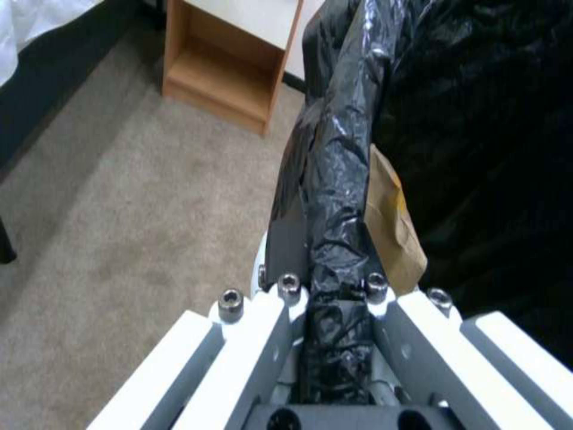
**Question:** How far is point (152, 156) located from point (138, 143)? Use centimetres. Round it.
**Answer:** That's roughly 5 centimetres.

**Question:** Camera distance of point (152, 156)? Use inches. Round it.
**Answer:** Estimated at 34 inches.

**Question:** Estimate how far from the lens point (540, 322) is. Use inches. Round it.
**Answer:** Close to 8 inches.

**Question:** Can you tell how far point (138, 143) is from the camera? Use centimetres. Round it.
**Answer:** Looks like 87 centimetres.

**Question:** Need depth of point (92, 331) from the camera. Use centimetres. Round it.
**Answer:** The camera is 58 centimetres from point (92, 331).

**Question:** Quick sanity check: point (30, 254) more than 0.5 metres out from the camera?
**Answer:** yep

